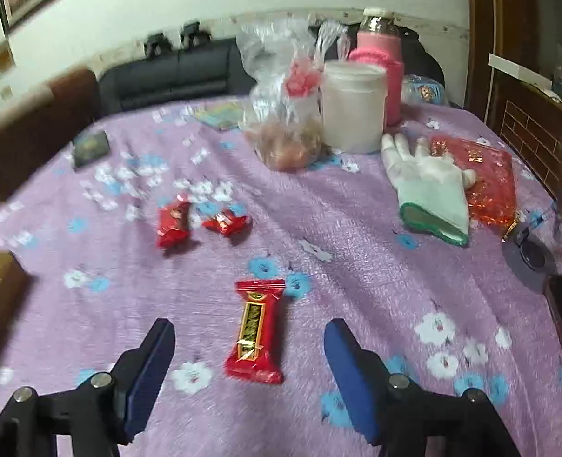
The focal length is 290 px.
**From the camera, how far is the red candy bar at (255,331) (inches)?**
Somewhere near 6.4 in.

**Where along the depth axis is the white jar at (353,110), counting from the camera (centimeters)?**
About 30.0 cm.

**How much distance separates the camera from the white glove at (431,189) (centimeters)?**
24.2 cm from the camera.

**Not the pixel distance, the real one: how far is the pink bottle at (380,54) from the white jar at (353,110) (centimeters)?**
Somewhere around 13.0 cm.

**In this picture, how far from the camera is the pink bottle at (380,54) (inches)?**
Maybe 13.1 in.

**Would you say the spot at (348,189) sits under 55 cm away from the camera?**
yes

